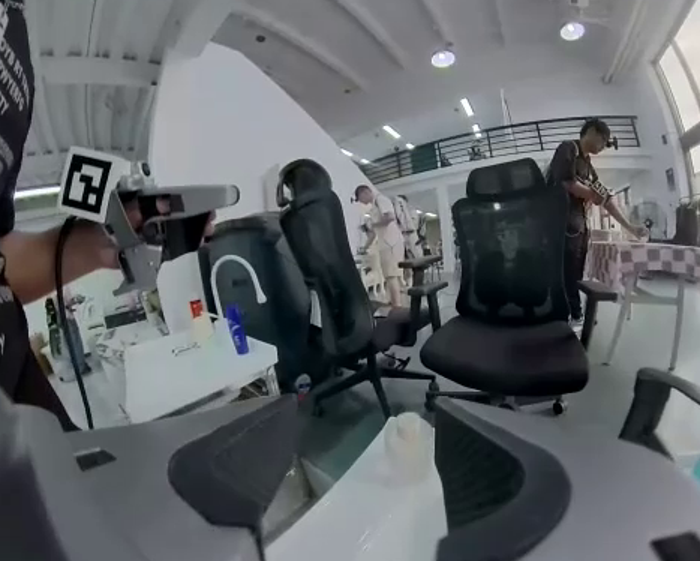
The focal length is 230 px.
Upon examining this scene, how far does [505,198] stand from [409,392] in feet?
3.648

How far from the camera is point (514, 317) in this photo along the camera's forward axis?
853 millimetres

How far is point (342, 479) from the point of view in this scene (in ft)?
0.870

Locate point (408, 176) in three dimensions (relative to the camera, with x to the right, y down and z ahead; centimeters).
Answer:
(163.1, -296.0, 596.8)

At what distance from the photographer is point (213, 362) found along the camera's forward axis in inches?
29.71

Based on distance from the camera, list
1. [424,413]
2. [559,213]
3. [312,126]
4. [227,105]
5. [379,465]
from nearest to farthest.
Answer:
[379,465], [559,213], [424,413], [227,105], [312,126]

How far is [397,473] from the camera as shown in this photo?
25.5 centimetres

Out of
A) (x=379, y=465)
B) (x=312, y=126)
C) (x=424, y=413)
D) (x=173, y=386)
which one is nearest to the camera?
(x=379, y=465)

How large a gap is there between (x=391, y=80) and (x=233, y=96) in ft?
16.002

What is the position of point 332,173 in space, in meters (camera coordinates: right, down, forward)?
(-0.304, -1.767, 3.537)

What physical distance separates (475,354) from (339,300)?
0.542 metres

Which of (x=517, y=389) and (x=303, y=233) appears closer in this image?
(x=517, y=389)

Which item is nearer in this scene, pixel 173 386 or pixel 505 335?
pixel 173 386

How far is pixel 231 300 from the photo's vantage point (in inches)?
46.67

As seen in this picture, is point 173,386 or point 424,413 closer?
point 173,386

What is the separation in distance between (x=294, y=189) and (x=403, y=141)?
7.163 metres

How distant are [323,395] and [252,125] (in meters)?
3.030

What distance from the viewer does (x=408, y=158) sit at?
19.789 feet

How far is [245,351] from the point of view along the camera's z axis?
0.766m

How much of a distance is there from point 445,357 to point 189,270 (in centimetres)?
144.1

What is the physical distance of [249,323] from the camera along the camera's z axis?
115.6cm

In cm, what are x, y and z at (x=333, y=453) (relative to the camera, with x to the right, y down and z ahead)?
(-7.6, 72.8, 80.8)

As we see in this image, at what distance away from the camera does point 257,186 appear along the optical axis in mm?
2516
